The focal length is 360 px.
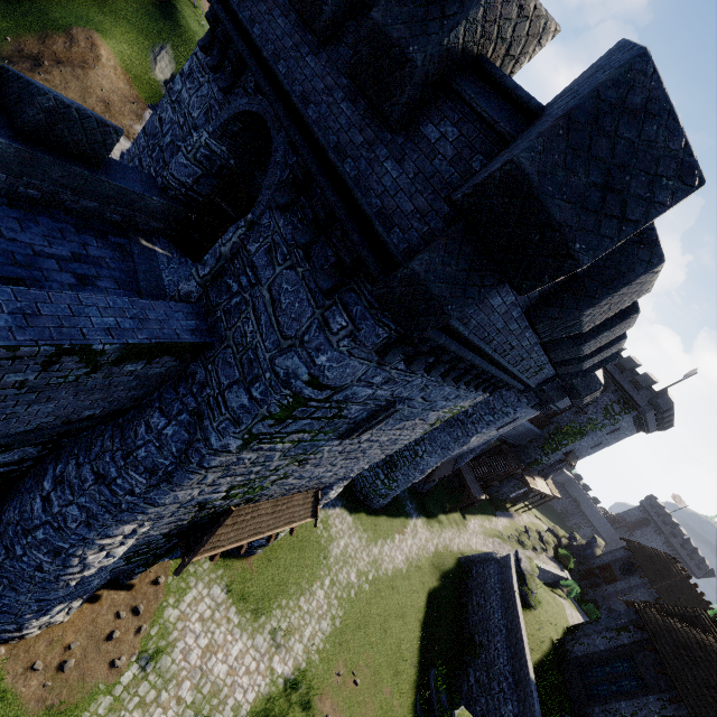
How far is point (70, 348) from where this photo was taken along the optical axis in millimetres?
4723

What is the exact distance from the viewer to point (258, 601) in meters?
15.7

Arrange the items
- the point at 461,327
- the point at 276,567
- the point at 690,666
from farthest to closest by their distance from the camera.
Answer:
1. the point at 690,666
2. the point at 276,567
3. the point at 461,327

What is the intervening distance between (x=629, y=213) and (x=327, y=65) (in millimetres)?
5021

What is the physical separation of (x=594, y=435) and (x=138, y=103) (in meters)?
57.8

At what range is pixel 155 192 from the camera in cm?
836

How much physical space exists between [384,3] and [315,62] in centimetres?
171

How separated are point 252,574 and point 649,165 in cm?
1890

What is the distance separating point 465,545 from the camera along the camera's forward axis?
3369 cm

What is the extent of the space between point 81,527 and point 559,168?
10245 mm

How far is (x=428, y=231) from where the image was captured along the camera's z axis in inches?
168

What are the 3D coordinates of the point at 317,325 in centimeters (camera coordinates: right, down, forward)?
(-64, -51, 558)

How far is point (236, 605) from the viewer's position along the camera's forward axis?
49.0 feet

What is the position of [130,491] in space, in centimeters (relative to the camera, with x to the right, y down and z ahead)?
(-460, 268, 724)

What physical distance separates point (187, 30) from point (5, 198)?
137ft

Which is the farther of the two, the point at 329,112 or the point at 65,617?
the point at 65,617

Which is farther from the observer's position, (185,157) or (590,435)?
(590,435)

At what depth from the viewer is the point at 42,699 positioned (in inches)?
379

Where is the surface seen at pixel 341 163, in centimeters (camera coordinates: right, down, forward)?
(-25, -281, 516)

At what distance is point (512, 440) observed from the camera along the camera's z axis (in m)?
41.5

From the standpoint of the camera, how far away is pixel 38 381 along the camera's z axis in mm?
4941

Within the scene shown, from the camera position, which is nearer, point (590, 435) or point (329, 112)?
point (329, 112)

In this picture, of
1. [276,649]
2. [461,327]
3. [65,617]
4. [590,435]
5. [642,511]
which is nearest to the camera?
[461,327]
